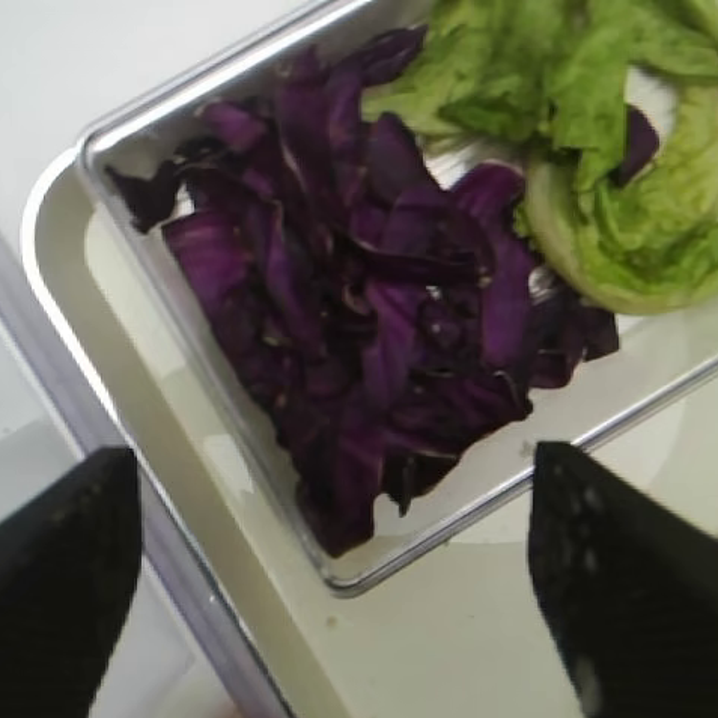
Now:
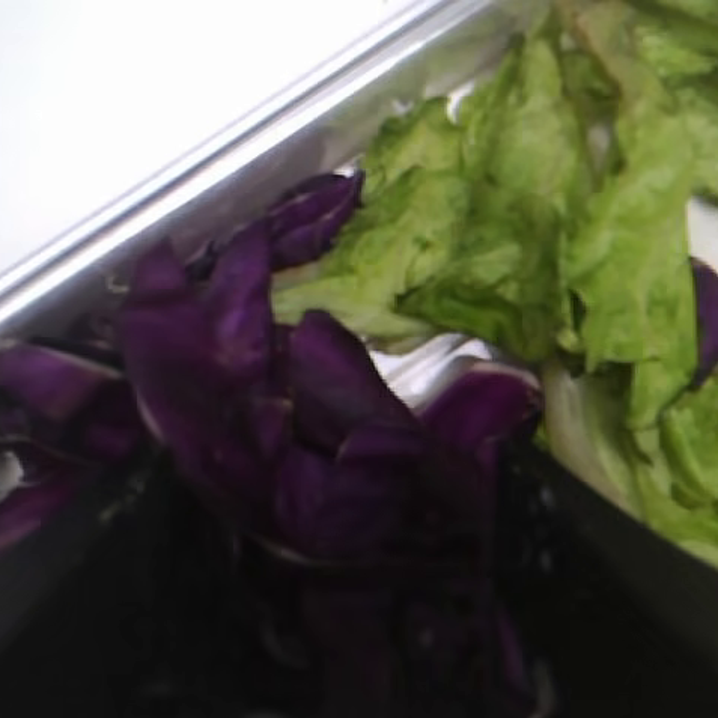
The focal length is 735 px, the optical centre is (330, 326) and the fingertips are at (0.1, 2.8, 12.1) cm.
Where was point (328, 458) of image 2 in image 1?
[387, 210]
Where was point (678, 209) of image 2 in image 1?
[620, 60]
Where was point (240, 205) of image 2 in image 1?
[348, 39]
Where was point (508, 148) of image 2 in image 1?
[519, 10]
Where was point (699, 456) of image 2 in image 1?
[617, 222]
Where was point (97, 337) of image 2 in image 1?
[260, 110]
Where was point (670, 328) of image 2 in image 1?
[608, 135]
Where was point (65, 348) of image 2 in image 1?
[245, 110]
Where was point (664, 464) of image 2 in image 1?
[595, 226]
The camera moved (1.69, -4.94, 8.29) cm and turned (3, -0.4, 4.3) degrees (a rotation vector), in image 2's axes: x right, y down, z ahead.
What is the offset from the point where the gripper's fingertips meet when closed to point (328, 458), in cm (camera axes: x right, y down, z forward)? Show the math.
Same point in image 1: (387, 210)
Lens distortion: small
Corrected for the turn = (387, 210) rotated by (-3, 0.4, -4.3) degrees = (384, 245)
Shift in y = 245 - 458 = -213 px
Pixels from centre = 245 - 326 = -81 px
Depth = (focal length · move down - pixels from centre · move ahead) / shift = (735 · (-4.94) - (-81) · 8.29) / (-213) = (-3630.9 - (-671.49)) / (-213) = -2959.41 / (-213) = 13.9 cm
Right of the camera = (x - centre x) · depth / focal length = (328 - 330) · 13.9 / 735 = 0.0 cm
Down from the camera = (y - centre y) · depth / focal length = (458 - 326) · 13.9 / 735 = 2.5 cm
From the fingertips = (right, down, depth) - fingertips = (0.0, 2.5, 13.9) - (0.1, 2.8, 12.1) = (-0.1, -0.3, 1.8) cm
Is that point where the fingertips would close? no
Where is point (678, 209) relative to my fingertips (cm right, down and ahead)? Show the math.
Same point in image 1: (620, 60)
Lens distortion: small
Corrected for the turn = (620, 60) rotated by (-3, 0.4, -4.3) degrees = (602, 81)
Shift in y = 81 - 209 = -128 px
Pixels from centre = 81 - 326 = -245 px
Depth = (focal length · move down - pixels from centre · move ahead) / shift = (735 · (-4.94) - (-245) · 8.29) / (-128) = (-3630.9 - (-2031.05)) / (-128) = -1599.85 / (-128) = 12.5 cm
Right of the camera = (x - centre x) · depth / focal length = (678 - 330) · 12.5 / 735 = 5.9 cm
Down from the camera = (y - centre y) · depth / focal length = (209 - 326) · 12.5 / 735 = -2.0 cm
From the fingertips = (right, down, depth) - fingertips = (5.9, -2.0, 12.5) - (0.1, 2.8, 12.1) = (5.8, -4.8, 0.4) cm
Is that point where the fingertips would close? no
